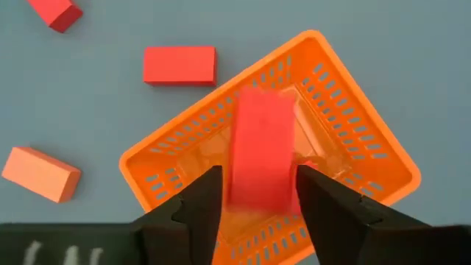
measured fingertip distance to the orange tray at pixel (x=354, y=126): 9 centimeters
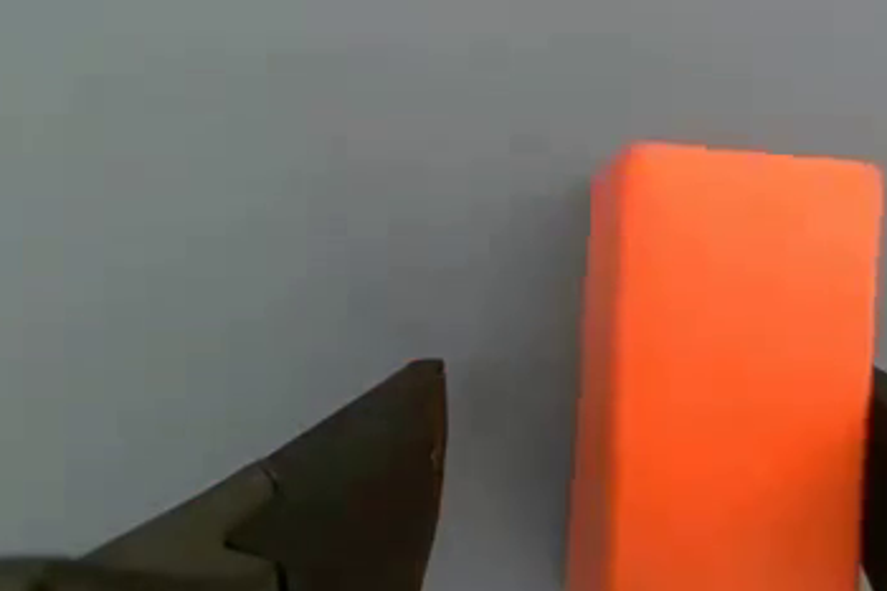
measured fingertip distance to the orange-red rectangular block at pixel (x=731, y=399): 2 centimeters
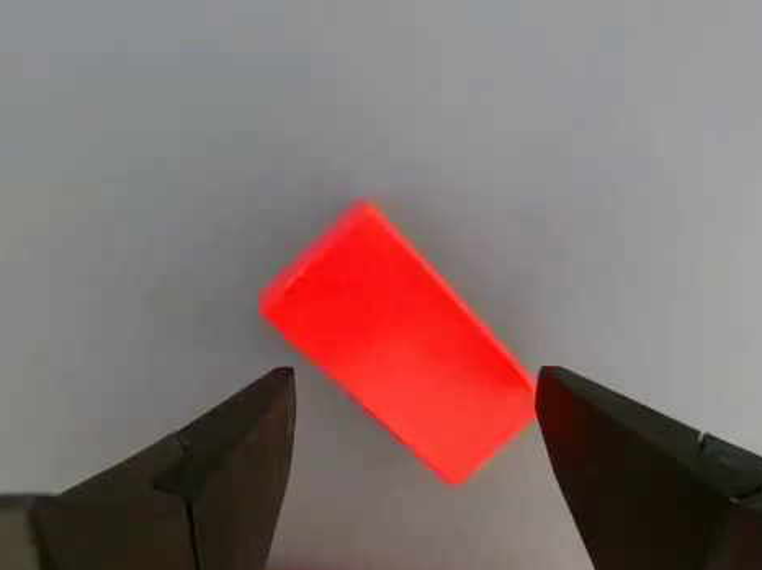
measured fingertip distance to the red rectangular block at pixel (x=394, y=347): 1 centimeter
